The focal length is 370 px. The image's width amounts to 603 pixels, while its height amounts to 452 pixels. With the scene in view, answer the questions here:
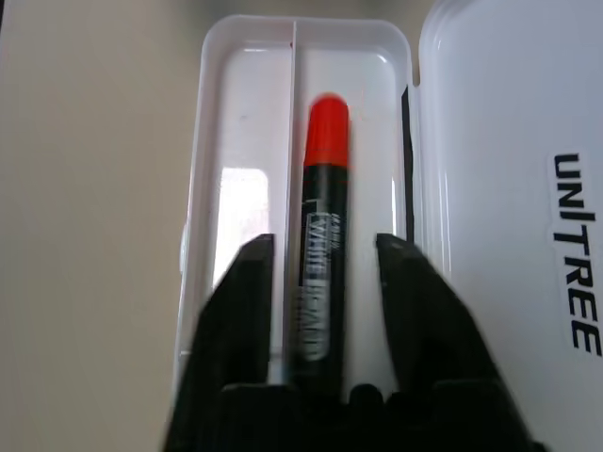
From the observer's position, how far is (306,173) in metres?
0.141

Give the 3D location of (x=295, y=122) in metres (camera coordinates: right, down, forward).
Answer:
(0.000, -0.043, 0.156)

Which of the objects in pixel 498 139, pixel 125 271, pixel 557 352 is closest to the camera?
pixel 557 352

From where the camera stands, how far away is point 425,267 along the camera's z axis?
100 mm

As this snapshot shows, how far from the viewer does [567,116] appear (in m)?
0.101

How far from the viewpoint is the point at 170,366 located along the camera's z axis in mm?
140

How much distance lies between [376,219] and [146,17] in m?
0.139

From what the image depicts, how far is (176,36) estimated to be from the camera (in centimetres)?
16.7

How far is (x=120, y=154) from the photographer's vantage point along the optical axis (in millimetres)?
157

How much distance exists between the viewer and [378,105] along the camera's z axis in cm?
15.6

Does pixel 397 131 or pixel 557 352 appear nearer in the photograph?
pixel 557 352

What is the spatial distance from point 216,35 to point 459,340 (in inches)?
6.18

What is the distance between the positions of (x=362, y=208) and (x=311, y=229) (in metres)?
0.026

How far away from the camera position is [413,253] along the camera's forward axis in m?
0.106

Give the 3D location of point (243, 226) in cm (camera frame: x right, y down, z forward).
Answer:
(-2.1, 0.0, 14.8)

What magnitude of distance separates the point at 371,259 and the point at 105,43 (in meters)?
0.152

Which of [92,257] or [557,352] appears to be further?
[92,257]

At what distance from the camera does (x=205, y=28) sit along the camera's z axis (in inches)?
6.63

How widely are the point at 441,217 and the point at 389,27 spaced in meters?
0.089

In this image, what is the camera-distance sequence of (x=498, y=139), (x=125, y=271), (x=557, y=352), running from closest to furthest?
(x=557, y=352), (x=498, y=139), (x=125, y=271)

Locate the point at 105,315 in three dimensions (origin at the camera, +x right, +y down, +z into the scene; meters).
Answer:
(-0.075, 0.035, 0.144)

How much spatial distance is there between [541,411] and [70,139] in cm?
19.4

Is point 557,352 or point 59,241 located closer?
point 557,352
